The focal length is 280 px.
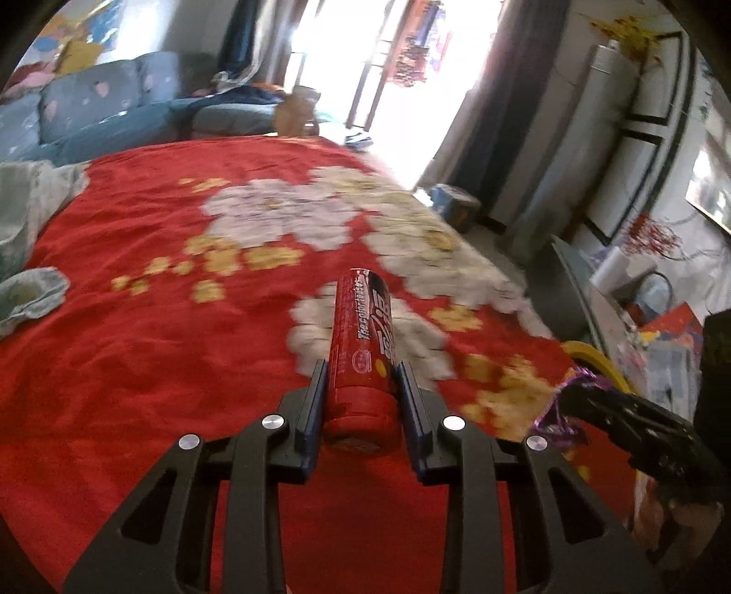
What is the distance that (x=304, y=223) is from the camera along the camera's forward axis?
0.861 feet

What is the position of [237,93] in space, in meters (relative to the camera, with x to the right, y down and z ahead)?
(-0.955, -1.559, 1.534)

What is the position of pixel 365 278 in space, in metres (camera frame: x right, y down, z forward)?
(0.001, -0.011, 0.145)

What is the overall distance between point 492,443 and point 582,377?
0.405ft

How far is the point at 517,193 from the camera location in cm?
175.8

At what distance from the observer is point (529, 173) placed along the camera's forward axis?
1632 millimetres

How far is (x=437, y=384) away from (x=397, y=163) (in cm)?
117.8

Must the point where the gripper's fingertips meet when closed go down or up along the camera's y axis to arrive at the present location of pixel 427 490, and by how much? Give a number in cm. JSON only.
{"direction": "down", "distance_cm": 6.5}

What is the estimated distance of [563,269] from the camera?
0.940m

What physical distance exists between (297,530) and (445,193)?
1.864 metres

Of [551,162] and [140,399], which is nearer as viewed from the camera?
[140,399]

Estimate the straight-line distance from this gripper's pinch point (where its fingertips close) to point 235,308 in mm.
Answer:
97

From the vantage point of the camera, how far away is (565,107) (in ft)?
3.903

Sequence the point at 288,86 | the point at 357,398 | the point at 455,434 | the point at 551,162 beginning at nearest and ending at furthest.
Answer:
the point at 455,434
the point at 357,398
the point at 551,162
the point at 288,86

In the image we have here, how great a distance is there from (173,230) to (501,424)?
0.303m

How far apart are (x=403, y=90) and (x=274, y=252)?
9.572 ft

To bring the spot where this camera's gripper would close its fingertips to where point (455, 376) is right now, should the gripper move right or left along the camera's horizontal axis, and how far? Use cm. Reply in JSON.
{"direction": "right", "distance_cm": 6.3}

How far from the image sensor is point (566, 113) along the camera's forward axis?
116.3 cm

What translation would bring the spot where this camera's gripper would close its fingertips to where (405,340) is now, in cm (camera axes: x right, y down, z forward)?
(2.9, -0.7, 5.9)

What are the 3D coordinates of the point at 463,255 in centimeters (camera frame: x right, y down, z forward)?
(11.0, -4.9, 29.5)

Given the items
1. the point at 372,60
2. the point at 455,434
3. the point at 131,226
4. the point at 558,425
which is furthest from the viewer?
the point at 372,60

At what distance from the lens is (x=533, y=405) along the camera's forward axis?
0.572 ft

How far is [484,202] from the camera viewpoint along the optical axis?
6.123ft

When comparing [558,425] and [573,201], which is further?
[573,201]

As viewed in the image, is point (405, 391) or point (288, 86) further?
point (288, 86)

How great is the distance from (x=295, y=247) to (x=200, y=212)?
0.364ft

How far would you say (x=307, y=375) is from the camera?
155 mm
